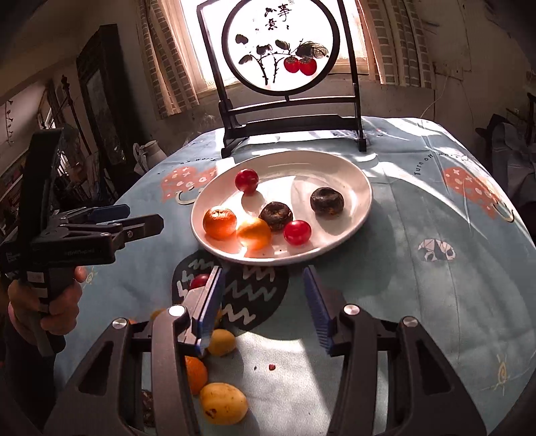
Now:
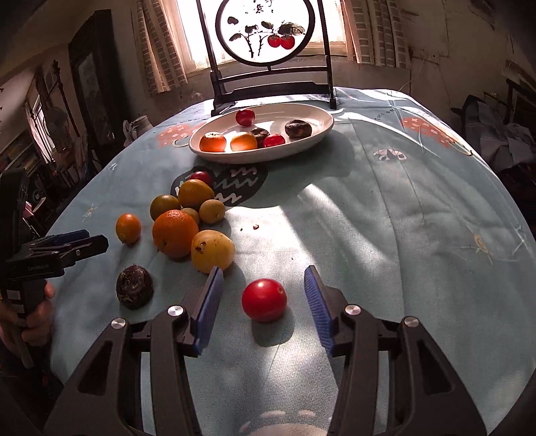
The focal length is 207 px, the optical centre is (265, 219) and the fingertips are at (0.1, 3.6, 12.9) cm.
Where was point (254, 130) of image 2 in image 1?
[270, 206]
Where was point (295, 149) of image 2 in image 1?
[325, 251]
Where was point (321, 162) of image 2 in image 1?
[357, 263]
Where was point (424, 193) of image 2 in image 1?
[467, 320]
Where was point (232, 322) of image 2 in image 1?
out of view
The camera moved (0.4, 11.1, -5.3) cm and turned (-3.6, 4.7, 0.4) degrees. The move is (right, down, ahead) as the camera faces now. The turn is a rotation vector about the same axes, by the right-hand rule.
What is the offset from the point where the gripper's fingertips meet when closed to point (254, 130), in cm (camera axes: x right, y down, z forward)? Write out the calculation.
Same point in image 1: (270, 206)
Lens distortion: too large to triangulate
Depth by eye ≈ 31.4 cm
Right of the camera ≈ -1.8 cm
Down from the camera ≈ -14.3 cm
From the fingertips = (right, down, depth) − fingertips = (-1.8, -14.3, 31.4) − (0.1, 3.6, 12.9) = (-1.9, -17.9, 18.5) cm
Is that point where the fingertips would close? no
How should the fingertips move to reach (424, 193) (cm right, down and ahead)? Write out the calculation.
Same point in image 1: (467, 320)
Lens distortion: too large to triangulate
Depth by eye ≈ 17.6 cm
Right of the camera ≈ 17.4 cm
Down from the camera ≈ -2.8 cm
From the fingertips = (right, down, depth) − fingertips = (17.4, -2.8, 17.6) − (0.1, 3.6, 12.9) = (17.3, -6.4, 4.7) cm
Is that point where the fingertips would close? no
